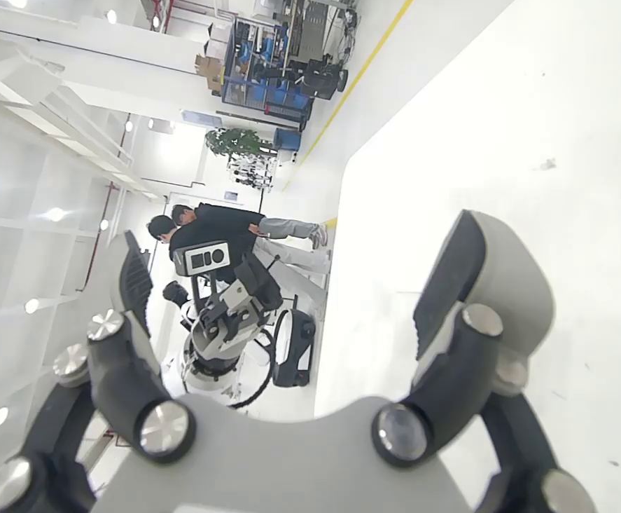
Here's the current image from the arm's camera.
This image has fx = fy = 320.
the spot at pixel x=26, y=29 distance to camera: 154.4 in
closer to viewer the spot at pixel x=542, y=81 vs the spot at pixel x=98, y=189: The spot at pixel x=542, y=81
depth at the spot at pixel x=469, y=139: 13.0 in
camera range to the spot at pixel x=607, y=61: 8.2 in
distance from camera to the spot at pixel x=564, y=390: 8.8 in
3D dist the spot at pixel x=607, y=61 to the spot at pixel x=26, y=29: 264.8 in
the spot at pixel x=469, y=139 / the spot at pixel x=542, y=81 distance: 3.2 in
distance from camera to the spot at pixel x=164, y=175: 260.4 in
